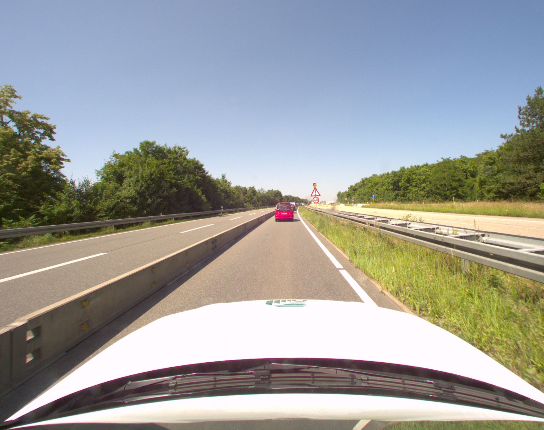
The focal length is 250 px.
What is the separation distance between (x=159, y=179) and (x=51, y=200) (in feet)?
34.5

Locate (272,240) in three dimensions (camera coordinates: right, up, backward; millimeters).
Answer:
(27, -1049, -10908)

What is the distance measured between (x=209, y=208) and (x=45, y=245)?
1066 inches

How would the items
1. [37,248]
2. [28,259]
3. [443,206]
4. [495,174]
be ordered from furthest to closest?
[495,174] → [443,206] → [37,248] → [28,259]

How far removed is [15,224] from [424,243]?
58.2 ft

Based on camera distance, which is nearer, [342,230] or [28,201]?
[342,230]

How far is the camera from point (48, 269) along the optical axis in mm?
6596

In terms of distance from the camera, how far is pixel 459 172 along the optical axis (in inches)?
2019

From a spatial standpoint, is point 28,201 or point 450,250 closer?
point 450,250

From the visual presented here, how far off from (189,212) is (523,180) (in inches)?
1480

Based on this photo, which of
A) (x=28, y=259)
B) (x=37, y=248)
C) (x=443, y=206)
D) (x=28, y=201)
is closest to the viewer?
(x=28, y=259)

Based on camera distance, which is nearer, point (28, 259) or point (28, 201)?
point (28, 259)

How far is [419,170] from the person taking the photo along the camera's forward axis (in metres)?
58.5

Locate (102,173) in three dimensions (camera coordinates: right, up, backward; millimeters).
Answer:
(-17679, 4375, -27287)

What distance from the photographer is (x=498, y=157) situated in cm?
3048

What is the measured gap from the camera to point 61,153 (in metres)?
16.9

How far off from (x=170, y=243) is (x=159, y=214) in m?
14.8

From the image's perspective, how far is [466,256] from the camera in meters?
3.60

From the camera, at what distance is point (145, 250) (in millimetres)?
8968

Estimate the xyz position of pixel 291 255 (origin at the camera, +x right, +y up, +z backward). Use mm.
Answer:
(589, -1177, -7541)

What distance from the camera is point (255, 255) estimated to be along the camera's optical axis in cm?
794

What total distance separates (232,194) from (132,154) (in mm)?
36186

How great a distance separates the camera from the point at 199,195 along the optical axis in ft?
109
